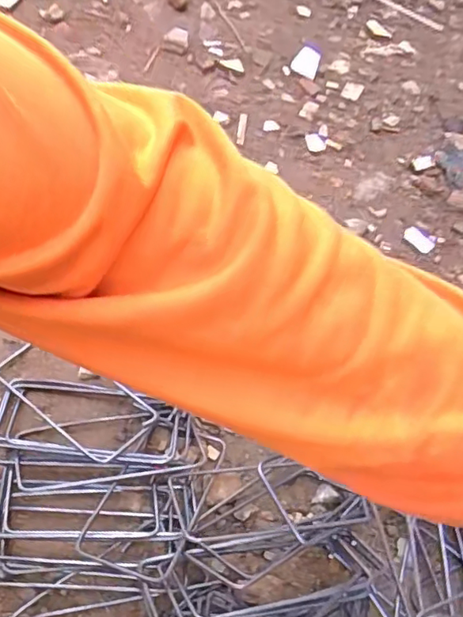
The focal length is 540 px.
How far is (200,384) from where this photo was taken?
0.223m

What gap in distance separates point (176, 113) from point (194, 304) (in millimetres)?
65

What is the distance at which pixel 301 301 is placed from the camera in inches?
7.96

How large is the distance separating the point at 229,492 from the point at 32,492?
0.208 metres

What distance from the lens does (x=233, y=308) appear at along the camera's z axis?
0.647ft

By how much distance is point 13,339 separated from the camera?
639 mm

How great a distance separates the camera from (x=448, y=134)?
0.981 metres

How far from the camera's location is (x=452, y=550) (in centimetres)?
56.4

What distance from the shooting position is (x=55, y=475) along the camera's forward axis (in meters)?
0.530

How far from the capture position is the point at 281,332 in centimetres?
20.4

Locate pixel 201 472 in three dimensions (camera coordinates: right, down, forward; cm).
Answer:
(-3.2, 17.4, 53.7)

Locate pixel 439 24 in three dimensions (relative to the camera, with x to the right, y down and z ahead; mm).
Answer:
(359, -465, 1211)

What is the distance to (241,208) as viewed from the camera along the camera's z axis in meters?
0.201

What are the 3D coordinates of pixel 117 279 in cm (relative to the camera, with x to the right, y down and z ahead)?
(-4.5, -0.7, 21.8)

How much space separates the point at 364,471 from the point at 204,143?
149mm
